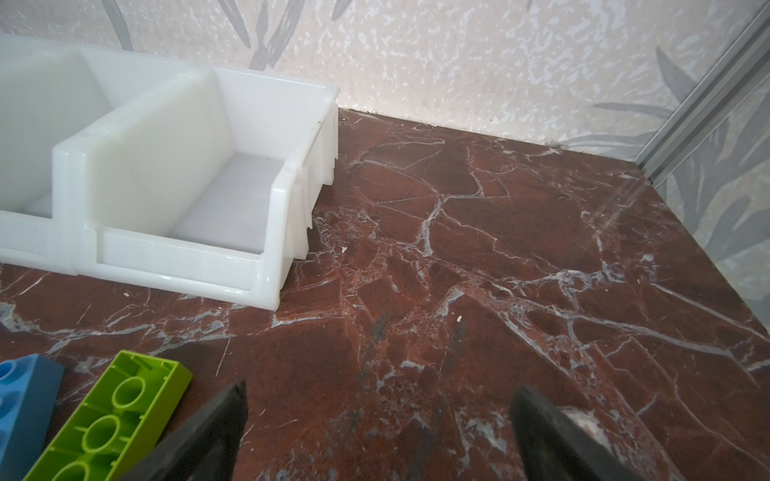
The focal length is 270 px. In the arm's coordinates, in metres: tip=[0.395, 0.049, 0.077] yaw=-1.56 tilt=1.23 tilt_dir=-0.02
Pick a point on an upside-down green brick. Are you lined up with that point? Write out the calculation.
Upside-down green brick: at (112, 416)
Spot straight below the gripper: (361, 440)
Error right in the image: about -0.115 m
Error up in the image: about 0.004 m
Image right, in the arm's axes = (cos(yaw), sin(yaw)) = (cos(-1.56), sin(-1.56)) = (0.011, -1.000)
Image up, in the arm's axes = (-sin(yaw), cos(yaw)) = (1.000, 0.011)
Move = error right * image right + error up * image up = -0.115 * (0.011, -1.000) + 0.004 * (1.000, 0.011) = (0.003, 0.115) m
New position = tip + move = (0.395, 0.049) + (0.003, 0.115) = (0.398, 0.164) m
Distance to move = sqrt(0.003^2 + 0.115^2) = 0.115 m
Lined up (within 0.02 m)? 0.115 >= 0.02, so no
